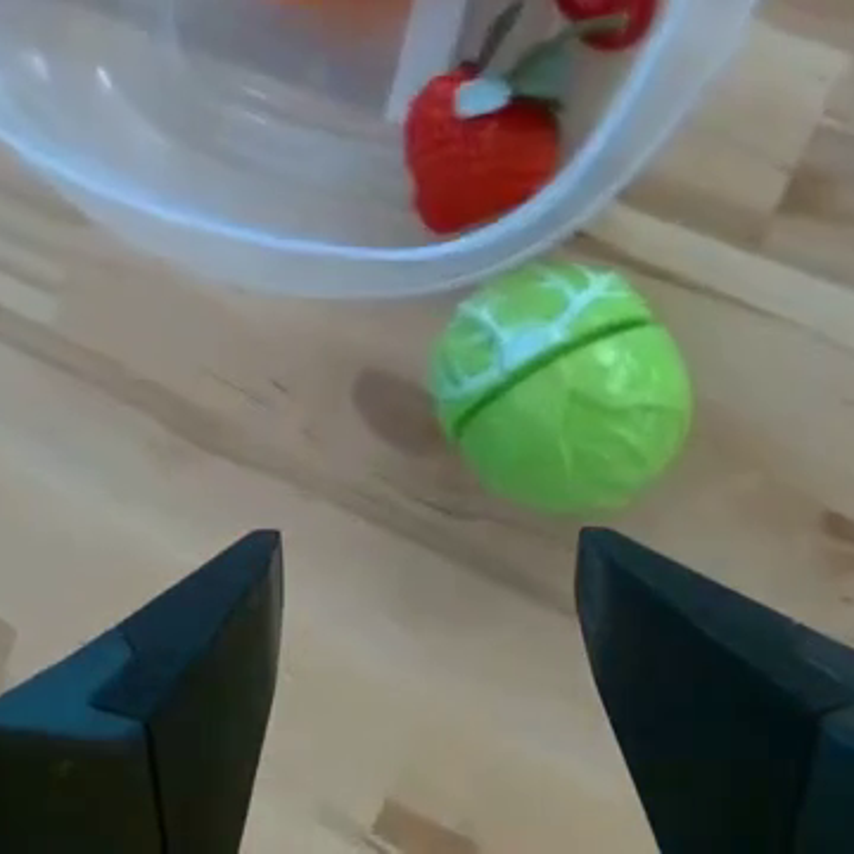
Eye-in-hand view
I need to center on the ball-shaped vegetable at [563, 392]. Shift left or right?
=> right
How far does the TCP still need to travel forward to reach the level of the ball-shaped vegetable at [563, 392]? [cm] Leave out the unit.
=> 4.1
